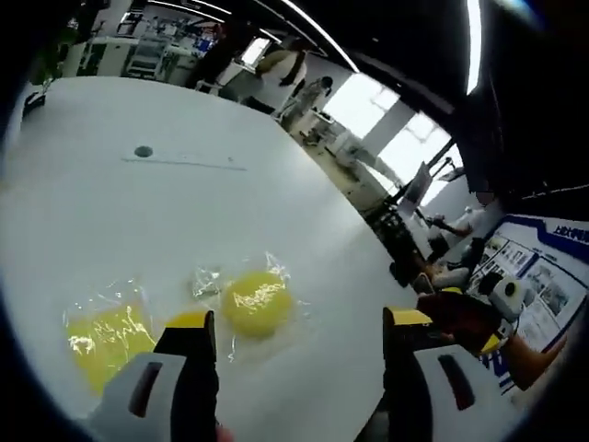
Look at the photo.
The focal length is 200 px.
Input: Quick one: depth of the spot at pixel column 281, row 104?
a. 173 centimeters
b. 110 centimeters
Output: a
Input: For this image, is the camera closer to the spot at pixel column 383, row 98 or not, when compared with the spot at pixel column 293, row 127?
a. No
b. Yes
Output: a
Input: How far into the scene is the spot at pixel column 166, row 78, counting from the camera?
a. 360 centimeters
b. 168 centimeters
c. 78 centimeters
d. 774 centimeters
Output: b
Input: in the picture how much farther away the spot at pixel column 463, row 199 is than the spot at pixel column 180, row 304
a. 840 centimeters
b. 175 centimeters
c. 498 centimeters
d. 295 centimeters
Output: d
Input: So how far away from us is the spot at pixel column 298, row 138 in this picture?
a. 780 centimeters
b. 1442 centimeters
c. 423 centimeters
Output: c
